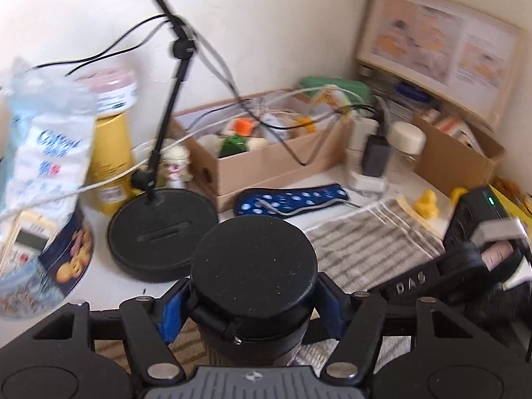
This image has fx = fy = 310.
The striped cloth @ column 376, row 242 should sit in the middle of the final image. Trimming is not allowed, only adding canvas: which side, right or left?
right
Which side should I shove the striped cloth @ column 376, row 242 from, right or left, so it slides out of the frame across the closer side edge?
left
